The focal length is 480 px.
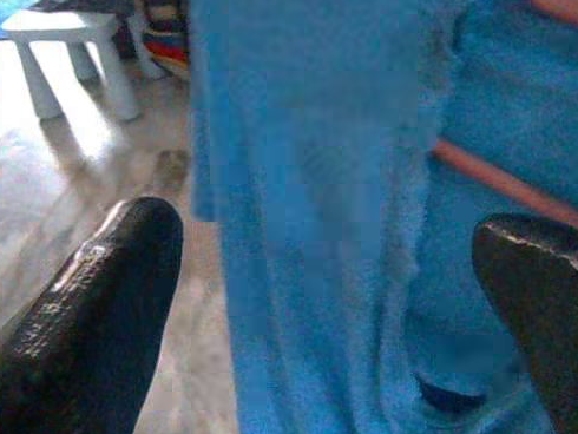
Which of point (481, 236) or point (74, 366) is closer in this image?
point (74, 366)

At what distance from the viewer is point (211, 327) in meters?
0.91

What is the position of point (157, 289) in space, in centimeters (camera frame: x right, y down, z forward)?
(-2.3, 1.3, 8.7)

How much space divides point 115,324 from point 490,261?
70 mm

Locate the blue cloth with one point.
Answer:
(315, 214)

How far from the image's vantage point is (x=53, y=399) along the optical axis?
0.06m

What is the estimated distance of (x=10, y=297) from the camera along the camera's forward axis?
98.5 centimetres

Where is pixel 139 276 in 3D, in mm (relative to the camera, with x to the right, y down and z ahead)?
(-24, 10, 79)

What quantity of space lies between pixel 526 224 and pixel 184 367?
862mm

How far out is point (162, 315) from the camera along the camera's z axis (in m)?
0.09

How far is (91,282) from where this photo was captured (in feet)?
0.23

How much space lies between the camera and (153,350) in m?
0.09

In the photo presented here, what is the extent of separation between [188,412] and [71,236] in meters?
0.49

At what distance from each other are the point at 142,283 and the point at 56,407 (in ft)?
0.08

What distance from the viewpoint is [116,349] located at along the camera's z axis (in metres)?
0.07

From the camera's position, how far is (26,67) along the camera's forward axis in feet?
4.20

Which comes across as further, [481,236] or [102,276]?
[481,236]
